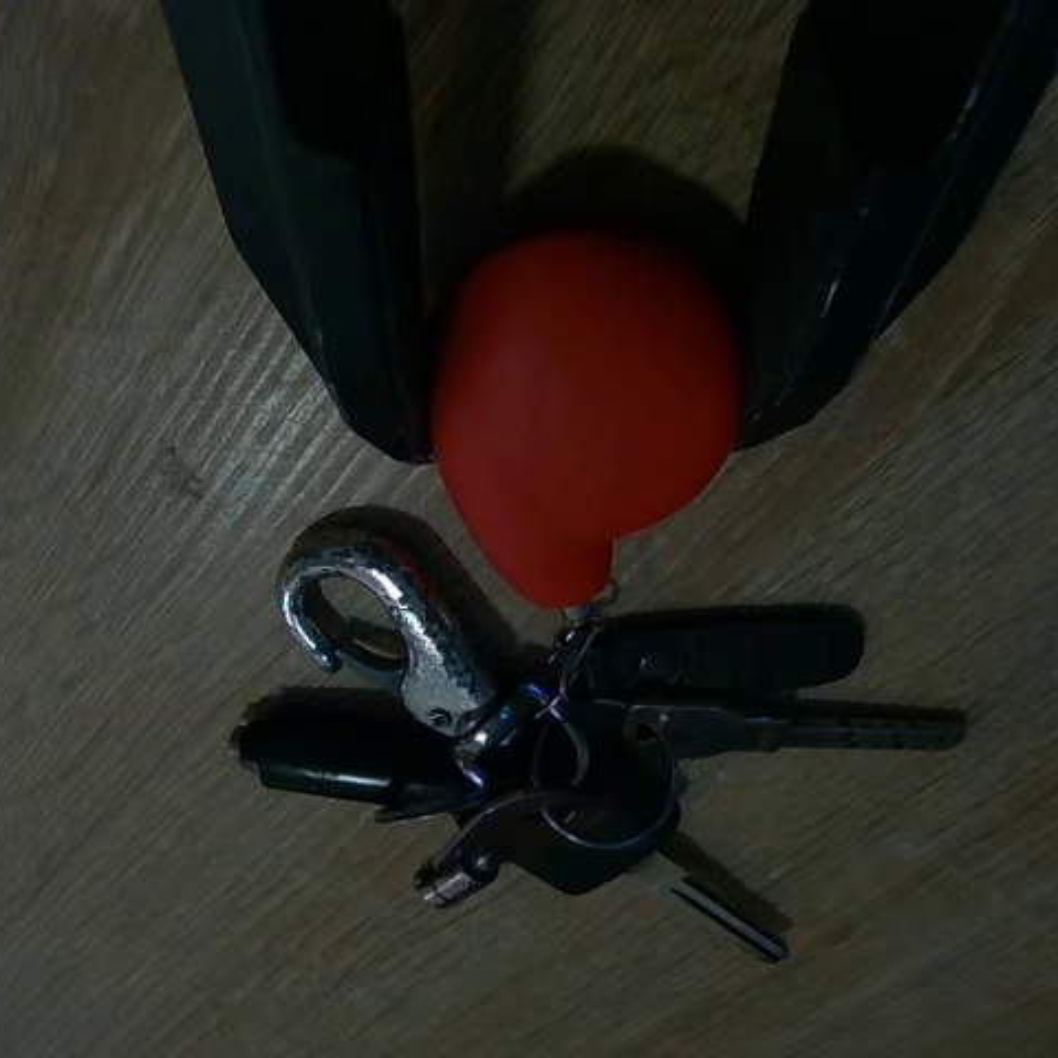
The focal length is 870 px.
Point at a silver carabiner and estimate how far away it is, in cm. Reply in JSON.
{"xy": [441, 684], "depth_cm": 13.1}
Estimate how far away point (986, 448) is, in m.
0.12
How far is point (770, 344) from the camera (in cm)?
8.6
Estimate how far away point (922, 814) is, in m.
0.15
